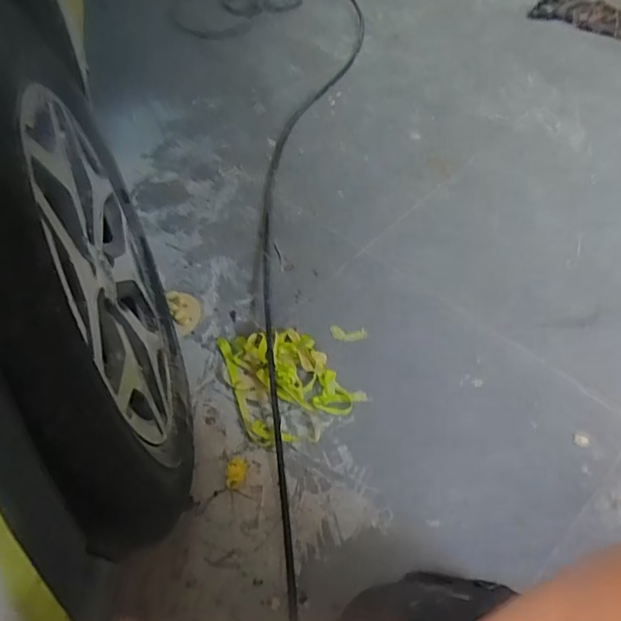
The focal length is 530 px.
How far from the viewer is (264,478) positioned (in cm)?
84.0

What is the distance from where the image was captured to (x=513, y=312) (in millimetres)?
992

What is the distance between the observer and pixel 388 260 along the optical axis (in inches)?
43.14

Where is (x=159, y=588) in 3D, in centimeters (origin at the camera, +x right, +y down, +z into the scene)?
(-21.0, 38.6, 73.3)

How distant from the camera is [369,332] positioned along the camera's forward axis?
3.241 ft

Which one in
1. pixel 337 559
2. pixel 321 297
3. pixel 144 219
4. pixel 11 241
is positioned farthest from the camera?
pixel 144 219

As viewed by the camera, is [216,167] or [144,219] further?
[216,167]

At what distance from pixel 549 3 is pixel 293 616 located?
1.39 metres

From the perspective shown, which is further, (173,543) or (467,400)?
(467,400)

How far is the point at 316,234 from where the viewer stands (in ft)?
3.96

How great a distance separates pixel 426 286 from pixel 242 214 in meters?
0.49

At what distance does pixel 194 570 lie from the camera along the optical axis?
0.76 metres

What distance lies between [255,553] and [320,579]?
0.331ft

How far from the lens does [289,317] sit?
1.00 meters

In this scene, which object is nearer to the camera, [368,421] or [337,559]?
[337,559]

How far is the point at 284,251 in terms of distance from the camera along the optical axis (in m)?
1.17

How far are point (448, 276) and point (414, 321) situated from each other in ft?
0.41

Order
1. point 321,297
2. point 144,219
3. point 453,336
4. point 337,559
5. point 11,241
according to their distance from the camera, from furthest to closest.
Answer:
point 144,219 → point 321,297 → point 453,336 → point 337,559 → point 11,241

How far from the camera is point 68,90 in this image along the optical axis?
0.81 metres

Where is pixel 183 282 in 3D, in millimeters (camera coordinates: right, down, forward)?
(-272, -60, 1130)

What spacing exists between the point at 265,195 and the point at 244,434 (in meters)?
0.64

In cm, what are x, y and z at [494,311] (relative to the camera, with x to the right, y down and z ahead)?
(34.9, 0.2, 100.2)

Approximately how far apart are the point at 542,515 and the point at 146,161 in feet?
4.31
